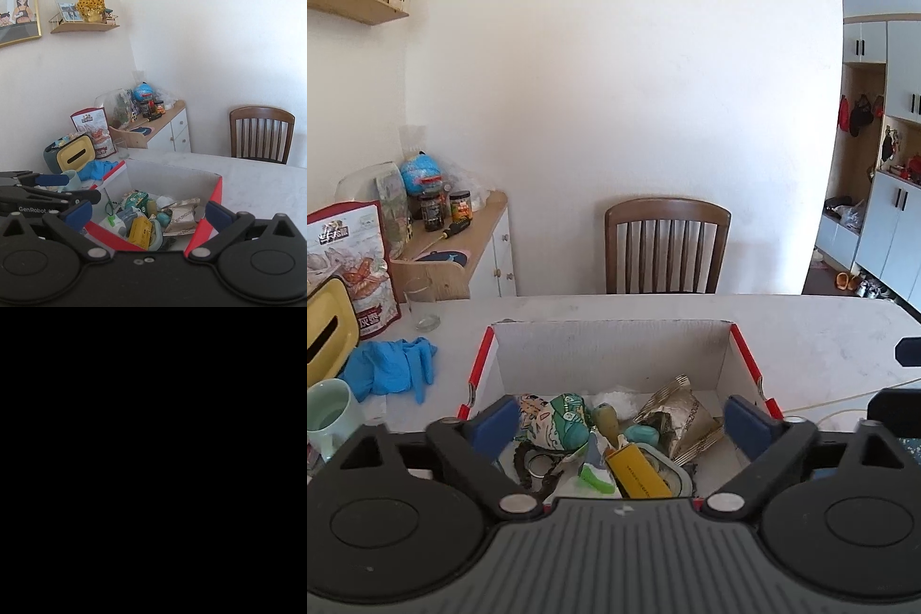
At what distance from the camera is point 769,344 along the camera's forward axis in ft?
1.774

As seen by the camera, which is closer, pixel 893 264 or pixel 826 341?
pixel 826 341

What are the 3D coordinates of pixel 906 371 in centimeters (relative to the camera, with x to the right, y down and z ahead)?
(53.1, 11.4, 47.1)

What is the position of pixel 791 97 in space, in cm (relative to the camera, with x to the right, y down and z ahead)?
(66.6, -80.4, 105.2)

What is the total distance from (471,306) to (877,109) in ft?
10.738

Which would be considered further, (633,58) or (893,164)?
(893,164)

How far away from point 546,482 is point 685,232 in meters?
1.070

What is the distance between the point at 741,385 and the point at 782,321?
30.2cm

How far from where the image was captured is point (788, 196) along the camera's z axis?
4.189 ft

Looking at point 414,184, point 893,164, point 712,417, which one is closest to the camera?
point 712,417

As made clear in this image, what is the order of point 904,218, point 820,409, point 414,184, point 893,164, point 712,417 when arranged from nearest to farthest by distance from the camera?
1. point 712,417
2. point 820,409
3. point 414,184
4. point 904,218
5. point 893,164

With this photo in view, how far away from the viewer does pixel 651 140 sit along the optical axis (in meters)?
1.113

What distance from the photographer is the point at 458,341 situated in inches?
20.57

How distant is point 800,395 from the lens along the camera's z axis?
1.443 ft

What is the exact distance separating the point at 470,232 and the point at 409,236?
0.588 ft

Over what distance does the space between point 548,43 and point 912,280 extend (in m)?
2.541

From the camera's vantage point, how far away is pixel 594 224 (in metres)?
1.244

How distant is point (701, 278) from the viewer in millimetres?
1334

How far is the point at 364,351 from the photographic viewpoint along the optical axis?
41.2cm

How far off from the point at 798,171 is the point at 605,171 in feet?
2.572

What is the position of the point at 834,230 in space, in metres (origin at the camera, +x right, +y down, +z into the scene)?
(1.922, -0.682, 2.604)

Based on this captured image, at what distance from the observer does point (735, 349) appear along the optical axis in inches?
14.88

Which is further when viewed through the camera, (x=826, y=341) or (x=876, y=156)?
(x=876, y=156)
